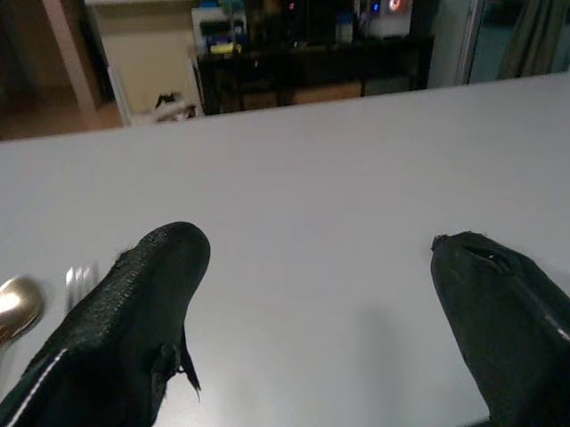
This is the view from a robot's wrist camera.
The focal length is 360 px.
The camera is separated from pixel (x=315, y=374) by 218 millimeters.
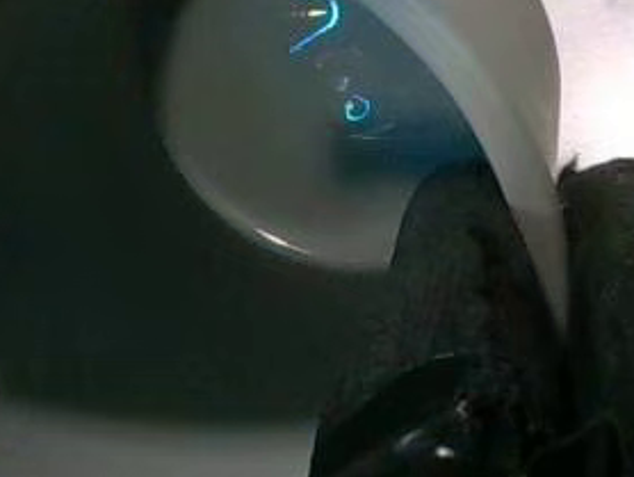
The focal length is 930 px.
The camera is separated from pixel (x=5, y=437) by 101 millimeters.
